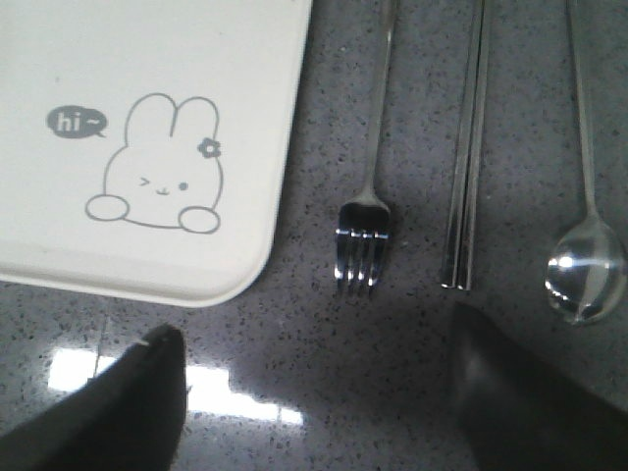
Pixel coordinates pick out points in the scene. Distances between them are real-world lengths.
Q1. distance the spot at (474, 222) and the spot at (34, 86)
A1. 9.4 inches.

Q2. Check whether the distance from the camera to the spot at (367, 444) exceeds 4 inches. True or false?
A2. True.

Q3. Could you check if the spot at (463, 120) is closer to the camera than 23 inches? True or false?
A3. True.

Q4. Say how far the spot at (300, 68) is from the spot at (367, 444).
A4. 7.2 inches.

Q5. I'd like the distance from the camera to the spot at (333, 326).
A5. 9.1 inches.

Q6. closer one? the spot at (34, 86) / the spot at (613, 368)
A6. The spot at (613, 368).

